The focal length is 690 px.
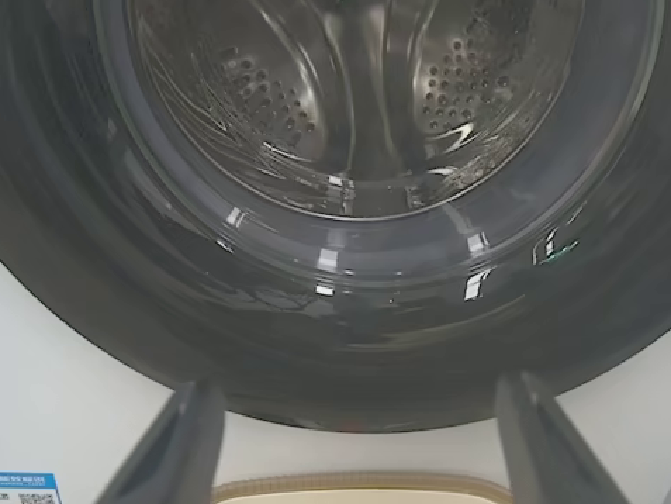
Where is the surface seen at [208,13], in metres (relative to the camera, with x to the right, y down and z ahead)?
(-0.071, -0.134, 0.398)

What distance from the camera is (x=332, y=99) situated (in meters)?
0.434

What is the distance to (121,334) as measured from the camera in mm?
421

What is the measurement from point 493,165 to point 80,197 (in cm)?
24.9

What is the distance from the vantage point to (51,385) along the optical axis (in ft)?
1.570

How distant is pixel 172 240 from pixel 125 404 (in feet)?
0.472

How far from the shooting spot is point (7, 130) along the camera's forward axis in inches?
14.24

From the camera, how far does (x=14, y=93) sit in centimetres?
35.7

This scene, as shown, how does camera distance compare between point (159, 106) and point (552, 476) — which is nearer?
point (552, 476)

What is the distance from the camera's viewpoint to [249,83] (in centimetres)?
42.4

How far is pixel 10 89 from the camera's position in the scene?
0.355 meters

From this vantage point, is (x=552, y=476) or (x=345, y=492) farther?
(x=345, y=492)

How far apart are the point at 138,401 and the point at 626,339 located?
32.7 centimetres

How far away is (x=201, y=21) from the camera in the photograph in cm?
39.9

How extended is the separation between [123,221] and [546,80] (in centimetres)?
26.2

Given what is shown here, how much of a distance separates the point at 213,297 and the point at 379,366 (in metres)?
0.112

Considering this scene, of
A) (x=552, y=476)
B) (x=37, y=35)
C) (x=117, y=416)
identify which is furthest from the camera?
(x=117, y=416)

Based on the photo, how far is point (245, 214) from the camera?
0.449 m

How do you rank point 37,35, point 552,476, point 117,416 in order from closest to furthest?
point 552,476 < point 37,35 < point 117,416

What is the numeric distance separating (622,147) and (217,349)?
10.53 inches

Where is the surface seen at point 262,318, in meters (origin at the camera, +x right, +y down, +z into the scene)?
(-0.045, 0.041, 0.430)

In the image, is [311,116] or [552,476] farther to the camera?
[311,116]

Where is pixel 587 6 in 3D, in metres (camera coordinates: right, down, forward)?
(0.139, -0.136, 0.381)
